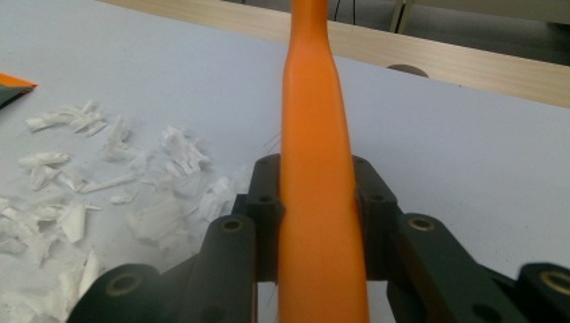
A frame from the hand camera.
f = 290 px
(1) Point to a handle, then give the depth in centimeters.
Solution: [316, 167], 8 cm
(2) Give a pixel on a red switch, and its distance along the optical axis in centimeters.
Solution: No red switch in view, so I can't say.
(3) What distance separates pixel [395, 156] from the camera in centimeters? A rough figure will do.
Solution: around 22 cm
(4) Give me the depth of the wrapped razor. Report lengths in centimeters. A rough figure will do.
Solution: I can't tell, because I don't see any wrapped razor.
